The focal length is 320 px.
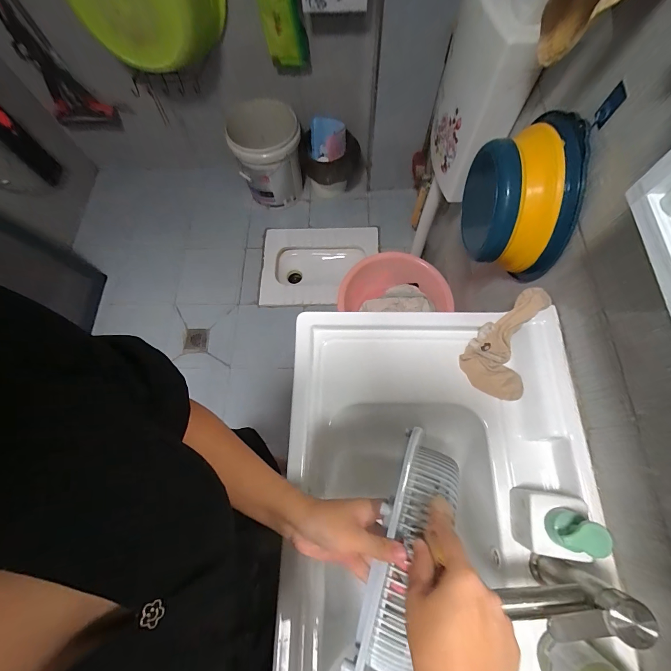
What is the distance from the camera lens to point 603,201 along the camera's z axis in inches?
18.28

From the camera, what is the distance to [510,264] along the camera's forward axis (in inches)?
24.46

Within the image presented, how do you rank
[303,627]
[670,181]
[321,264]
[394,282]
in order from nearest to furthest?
[670,181] → [303,627] → [394,282] → [321,264]

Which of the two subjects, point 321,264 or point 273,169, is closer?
point 273,169

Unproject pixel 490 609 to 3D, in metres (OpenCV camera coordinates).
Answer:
(0.113, 0.200, 0.237)

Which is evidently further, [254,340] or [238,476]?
[254,340]

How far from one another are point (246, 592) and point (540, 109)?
90.5cm

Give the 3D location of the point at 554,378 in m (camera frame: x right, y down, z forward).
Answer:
(0.361, 0.071, 0.536)

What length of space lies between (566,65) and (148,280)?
1.620 meters

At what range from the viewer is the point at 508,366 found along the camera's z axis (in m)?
0.579

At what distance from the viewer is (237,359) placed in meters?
1.405

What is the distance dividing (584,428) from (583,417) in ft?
0.054

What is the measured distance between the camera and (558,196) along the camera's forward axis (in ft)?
1.714

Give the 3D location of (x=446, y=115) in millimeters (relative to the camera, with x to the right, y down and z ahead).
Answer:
(289, -573, 847)

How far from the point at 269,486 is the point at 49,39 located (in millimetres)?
1789

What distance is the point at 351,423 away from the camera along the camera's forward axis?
23.23 inches

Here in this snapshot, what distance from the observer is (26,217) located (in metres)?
1.376

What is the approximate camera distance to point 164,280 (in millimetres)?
1529

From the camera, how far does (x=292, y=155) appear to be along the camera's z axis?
1.383 metres

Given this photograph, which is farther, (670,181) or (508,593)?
(508,593)

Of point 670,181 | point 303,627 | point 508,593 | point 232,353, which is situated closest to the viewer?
point 670,181

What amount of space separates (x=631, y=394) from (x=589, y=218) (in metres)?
0.262

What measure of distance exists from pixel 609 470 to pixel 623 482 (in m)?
0.021
